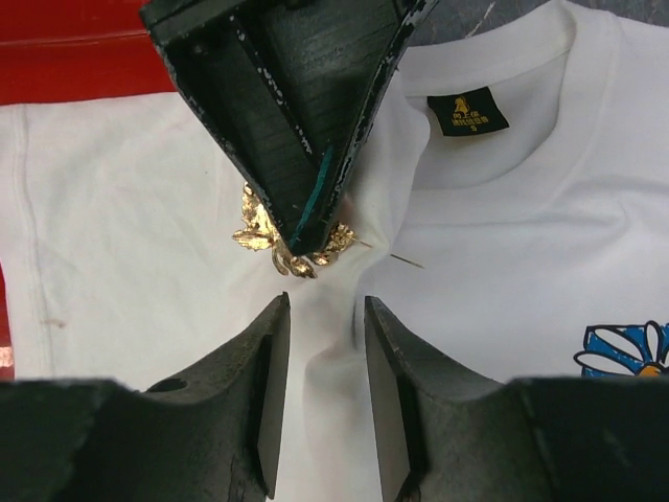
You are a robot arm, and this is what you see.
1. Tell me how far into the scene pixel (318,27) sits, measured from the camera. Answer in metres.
roughly 0.110 meters
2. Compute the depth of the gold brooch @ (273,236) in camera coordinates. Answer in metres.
roughly 0.159 meters
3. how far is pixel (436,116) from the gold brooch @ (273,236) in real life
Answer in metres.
roughly 0.141 meters
